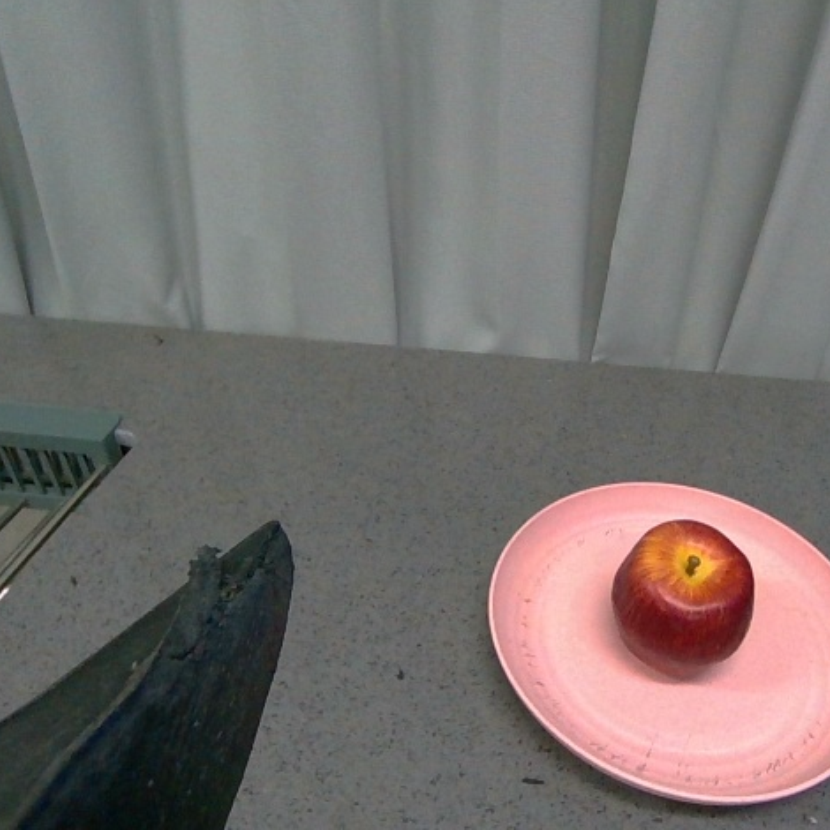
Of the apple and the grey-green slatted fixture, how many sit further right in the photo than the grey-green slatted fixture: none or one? one
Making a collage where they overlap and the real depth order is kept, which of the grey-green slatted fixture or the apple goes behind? the grey-green slatted fixture
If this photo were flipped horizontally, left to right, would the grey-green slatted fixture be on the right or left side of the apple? right
